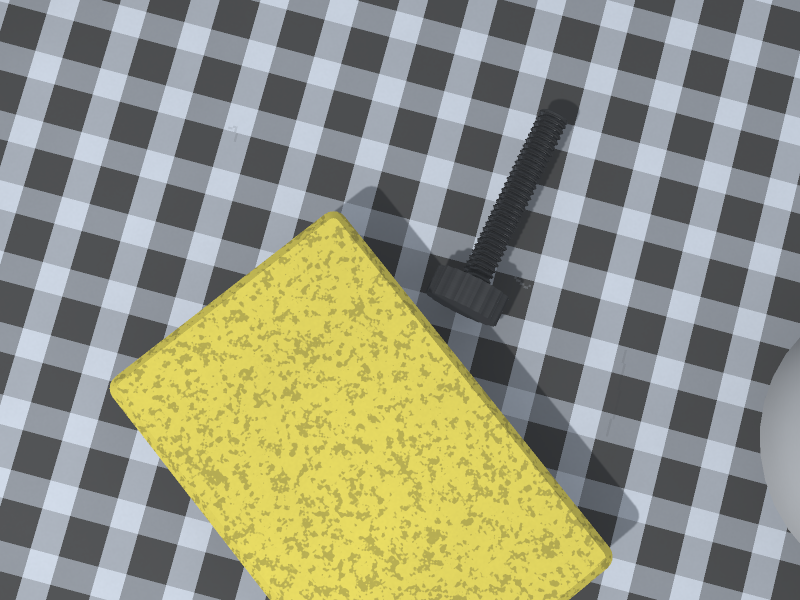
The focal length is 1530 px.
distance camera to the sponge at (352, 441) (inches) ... 13.9
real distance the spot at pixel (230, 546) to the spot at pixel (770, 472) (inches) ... 5.2
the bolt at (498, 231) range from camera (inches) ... 14.7
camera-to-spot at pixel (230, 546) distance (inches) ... 13.8
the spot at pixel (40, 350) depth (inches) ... 15.0
